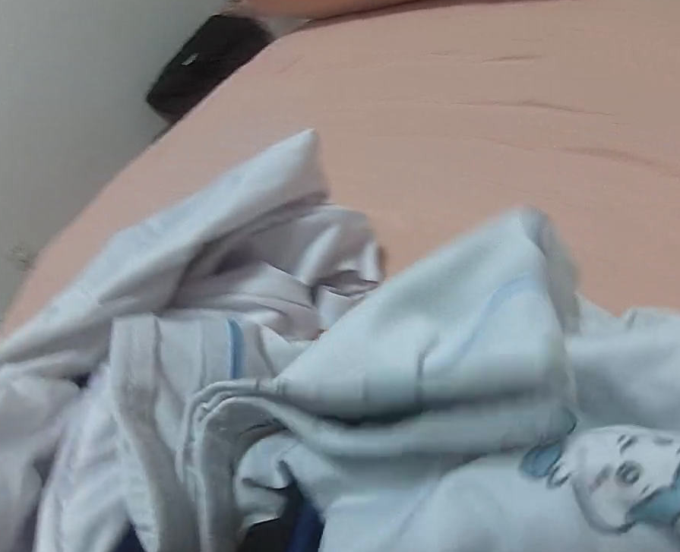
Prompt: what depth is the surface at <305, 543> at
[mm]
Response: 78 mm

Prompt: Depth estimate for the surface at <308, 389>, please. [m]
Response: 0.091 m

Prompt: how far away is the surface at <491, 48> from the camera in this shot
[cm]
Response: 39.8 cm

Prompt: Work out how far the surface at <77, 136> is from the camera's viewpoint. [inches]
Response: 67.8 in

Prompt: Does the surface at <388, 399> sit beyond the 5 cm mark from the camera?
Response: yes

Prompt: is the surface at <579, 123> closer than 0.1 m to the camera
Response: no

